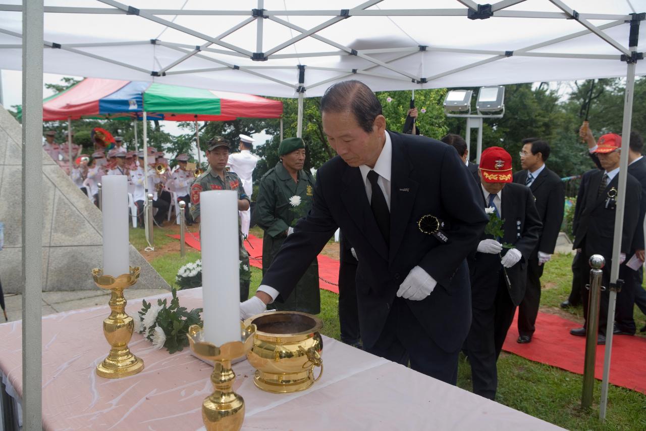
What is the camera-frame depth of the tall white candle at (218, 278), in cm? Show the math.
Edge pixels: (217, 190), (221, 345)
Real size across the line of sight ≈ 29.6 cm
Apparent size = sqrt((221 - 217)^2 + (345 - 190)^2) = 155 px
Focal length ≈ 470 px
Depth = focal length * real size / apparent size = 470 * 29.6 / 155 = 89.8 cm
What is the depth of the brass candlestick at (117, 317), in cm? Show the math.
Edge pixels: (116, 277), (120, 378)
Real size across the line of sight ≈ 31.5 cm
Apparent size = sqrt((120 - 116)^2 + (378 - 277)^2) = 101 px
Depth = focal length * real size / apparent size = 470 * 31.5 / 101 = 146.6 cm
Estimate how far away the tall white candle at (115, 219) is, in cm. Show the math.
Edge pixels: (115, 175), (116, 277)
Real size across the line of sight ≈ 31.7 cm
Apparent size = sqrt((116 - 115)^2 + (277 - 175)^2) = 102 px
Depth = focal length * real size / apparent size = 470 * 31.7 / 102 = 146.1 cm
